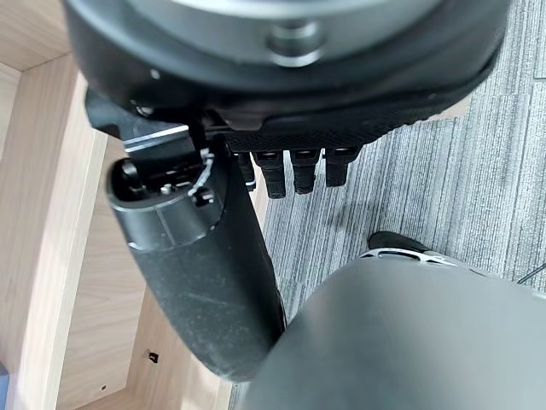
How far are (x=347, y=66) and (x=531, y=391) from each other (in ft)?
0.36

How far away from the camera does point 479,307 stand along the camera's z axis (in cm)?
11.3

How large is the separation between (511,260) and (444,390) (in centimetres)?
54.9

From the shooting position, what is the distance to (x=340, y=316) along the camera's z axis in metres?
0.11

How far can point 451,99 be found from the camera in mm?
62

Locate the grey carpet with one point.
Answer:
(444,189)

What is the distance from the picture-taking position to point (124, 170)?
2.79 inches

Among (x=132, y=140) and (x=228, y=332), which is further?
(x=228, y=332)

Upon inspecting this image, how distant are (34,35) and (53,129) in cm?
12.7

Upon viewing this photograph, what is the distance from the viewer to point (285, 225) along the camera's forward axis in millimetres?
704

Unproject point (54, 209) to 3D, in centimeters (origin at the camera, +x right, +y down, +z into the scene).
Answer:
(-31.2, -0.4, 37.6)

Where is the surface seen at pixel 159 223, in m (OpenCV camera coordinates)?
(-0.027, 0.003, 0.063)

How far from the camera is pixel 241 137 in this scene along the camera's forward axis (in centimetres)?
7.3

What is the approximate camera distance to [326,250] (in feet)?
2.10

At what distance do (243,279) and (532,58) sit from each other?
712 millimetres

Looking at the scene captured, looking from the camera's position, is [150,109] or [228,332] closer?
[150,109]

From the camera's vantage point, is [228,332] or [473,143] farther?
[473,143]

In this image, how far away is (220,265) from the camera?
0.07 m
